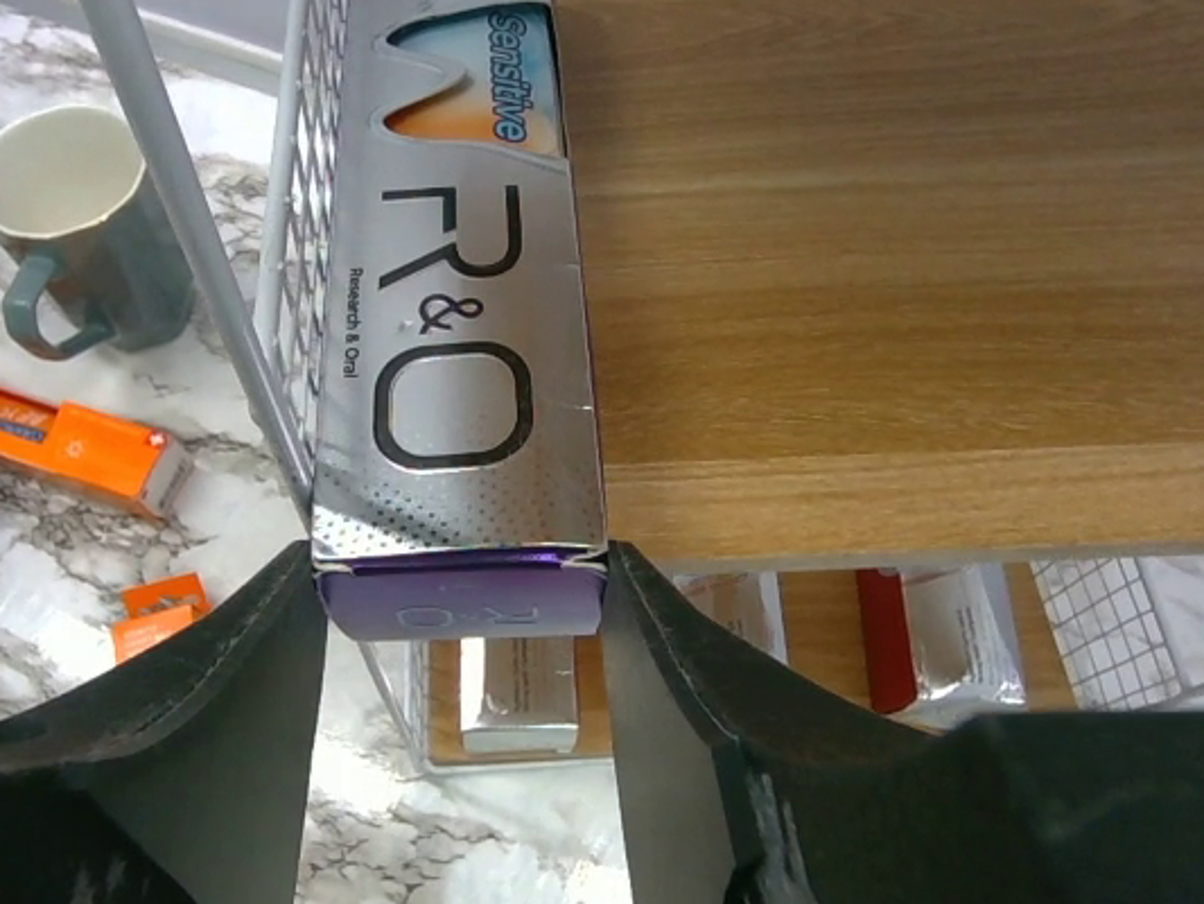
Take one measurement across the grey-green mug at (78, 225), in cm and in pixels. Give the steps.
True span ≈ 11.5 cm
Edge pixels: (47, 112), (111, 345)
Span in pixels = sqrt((111 - 47)^2 + (345 - 112)^2) = 242 px
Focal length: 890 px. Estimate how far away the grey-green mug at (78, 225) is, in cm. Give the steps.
Distance from the camera = focal length * true span / span in pixels = 890 * 11.5 / 242 = 42.3 cm
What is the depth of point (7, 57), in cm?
60.4
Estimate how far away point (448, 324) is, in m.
0.154
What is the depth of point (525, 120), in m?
0.178
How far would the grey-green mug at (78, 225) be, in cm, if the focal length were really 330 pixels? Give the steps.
Distance from the camera = focal length * true span / span in pixels = 330 * 11.5 / 242 = 15.7 cm
